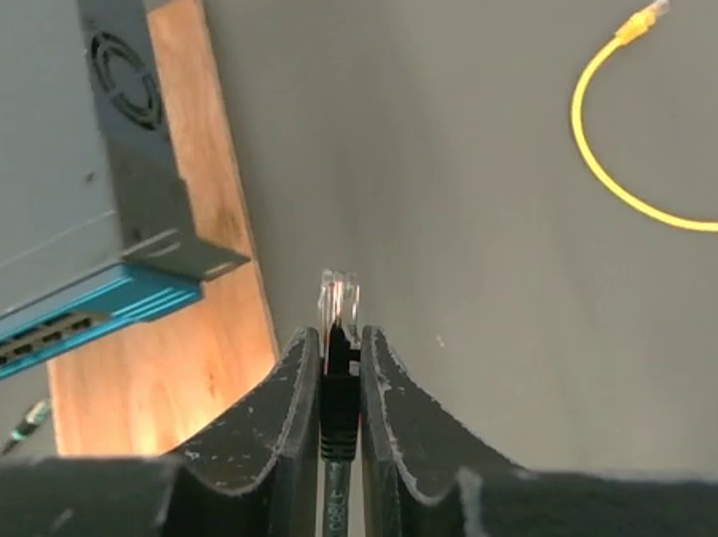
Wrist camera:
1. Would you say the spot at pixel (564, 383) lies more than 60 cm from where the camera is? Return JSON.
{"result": false}
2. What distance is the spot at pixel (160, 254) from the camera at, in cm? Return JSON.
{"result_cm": 18.7}
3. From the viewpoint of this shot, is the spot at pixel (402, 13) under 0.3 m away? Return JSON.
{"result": false}
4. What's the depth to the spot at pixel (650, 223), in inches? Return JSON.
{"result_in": 17.4}
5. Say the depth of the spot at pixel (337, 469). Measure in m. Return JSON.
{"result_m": 0.132}
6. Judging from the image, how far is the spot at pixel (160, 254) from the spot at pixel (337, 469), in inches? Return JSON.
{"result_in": 3.6}
